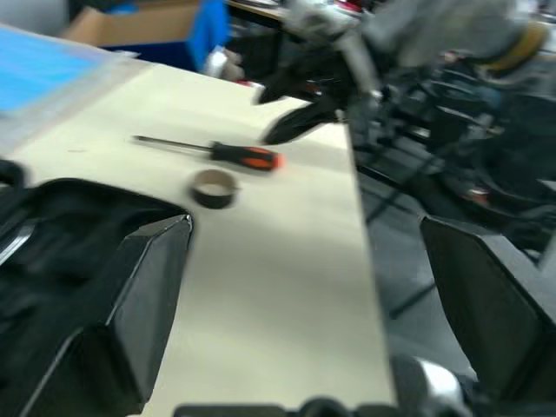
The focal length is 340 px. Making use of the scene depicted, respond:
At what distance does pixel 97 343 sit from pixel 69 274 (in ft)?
0.635

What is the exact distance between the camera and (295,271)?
0.293m

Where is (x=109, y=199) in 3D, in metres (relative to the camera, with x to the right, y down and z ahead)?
(-0.140, -0.009, 0.284)

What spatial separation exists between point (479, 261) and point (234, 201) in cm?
29.1

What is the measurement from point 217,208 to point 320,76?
16.0 centimetres

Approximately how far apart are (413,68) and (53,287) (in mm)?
345

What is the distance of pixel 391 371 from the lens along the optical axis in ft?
0.780

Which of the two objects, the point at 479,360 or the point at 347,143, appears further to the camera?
the point at 347,143

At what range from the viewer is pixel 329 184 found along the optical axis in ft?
1.371

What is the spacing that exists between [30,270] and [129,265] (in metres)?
0.198

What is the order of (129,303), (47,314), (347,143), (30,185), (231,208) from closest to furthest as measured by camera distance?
(129,303)
(47,314)
(30,185)
(231,208)
(347,143)

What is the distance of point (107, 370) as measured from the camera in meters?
0.062

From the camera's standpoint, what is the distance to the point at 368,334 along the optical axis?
25.7 centimetres

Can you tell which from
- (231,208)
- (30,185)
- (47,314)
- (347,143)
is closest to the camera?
(47,314)

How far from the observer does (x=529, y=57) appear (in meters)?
0.300

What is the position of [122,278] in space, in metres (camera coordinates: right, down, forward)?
(-0.030, 0.013, 0.065)

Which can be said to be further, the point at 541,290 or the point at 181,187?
the point at 181,187

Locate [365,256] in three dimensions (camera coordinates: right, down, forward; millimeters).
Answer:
(84, 44, 328)

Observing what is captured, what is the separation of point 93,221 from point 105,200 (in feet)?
0.092

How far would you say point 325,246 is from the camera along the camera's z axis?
0.328 meters

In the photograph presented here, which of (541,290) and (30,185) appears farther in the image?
(30,185)

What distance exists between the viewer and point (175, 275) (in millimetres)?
90

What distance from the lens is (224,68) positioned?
0.889 m
